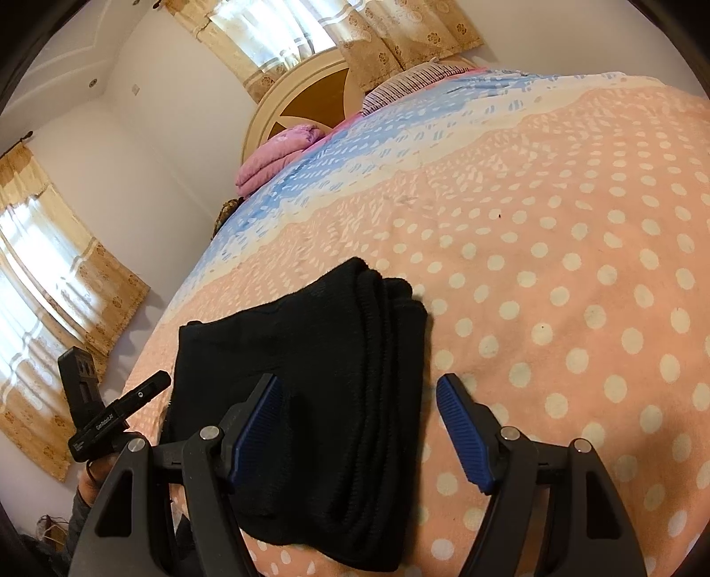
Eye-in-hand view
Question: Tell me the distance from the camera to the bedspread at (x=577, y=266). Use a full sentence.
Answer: In camera coordinates, the bedspread at (x=577, y=266) has a depth of 8.6cm.

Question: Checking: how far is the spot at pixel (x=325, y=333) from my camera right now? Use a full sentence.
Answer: The camera is separated from the spot at pixel (x=325, y=333) by 13.5cm.

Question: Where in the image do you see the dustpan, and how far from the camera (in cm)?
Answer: I can't spot any dustpan.

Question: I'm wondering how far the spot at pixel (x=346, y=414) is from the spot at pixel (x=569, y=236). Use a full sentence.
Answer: The estimated distance from the spot at pixel (x=346, y=414) to the spot at pixel (x=569, y=236) is 12.9cm.

